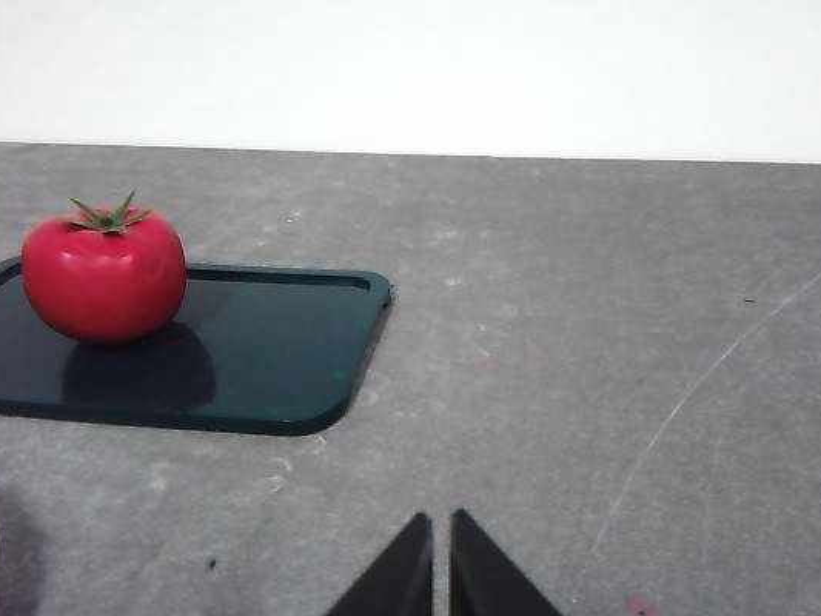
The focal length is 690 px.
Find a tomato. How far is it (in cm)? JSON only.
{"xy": [102, 270], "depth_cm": 35.3}
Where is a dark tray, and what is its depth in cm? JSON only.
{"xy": [262, 353], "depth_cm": 38.2}
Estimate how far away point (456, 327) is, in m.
0.410
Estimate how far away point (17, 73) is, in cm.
69.9
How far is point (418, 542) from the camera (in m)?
0.107
